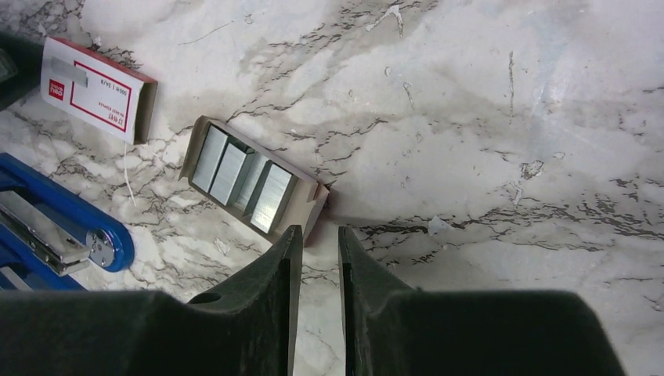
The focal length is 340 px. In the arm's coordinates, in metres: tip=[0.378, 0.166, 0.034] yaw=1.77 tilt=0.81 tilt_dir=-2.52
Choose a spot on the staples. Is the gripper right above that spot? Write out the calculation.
Staples: pixel (241, 175)
Where the gripper would land: (338, 223)
Offset right in the image: about -0.054 m
Offset up in the image: about 0.022 m
Image right, in the arm's axes = (cos(yaw), sin(yaw)) = (cos(1.77), sin(1.77)) = (-0.198, 0.980)
Image up, in the arm's axes = (-sin(yaw), cos(yaw)) = (-0.980, -0.198)
Move = offset right * image right + offset up * image up = -0.054 * (-0.198, 0.980) + 0.022 * (-0.980, -0.198) = (-0.011, -0.057) m
Goal = tip + move = (0.378, 0.166) + (-0.011, -0.057) = (0.367, 0.109) m
Distance to move = sqrt((-0.011)^2 + (-0.057)^2) = 0.058 m
Lined up (within 0.02 m)? 0.058 >= 0.02, so no
